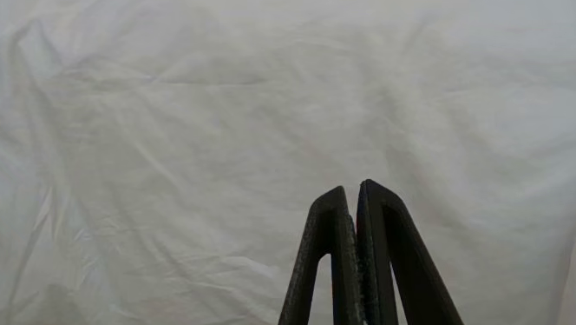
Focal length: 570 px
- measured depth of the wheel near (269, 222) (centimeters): No wheel in this image.
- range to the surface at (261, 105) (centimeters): 50.9
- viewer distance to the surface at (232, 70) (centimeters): 51.3
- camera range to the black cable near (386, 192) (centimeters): Not in the image.
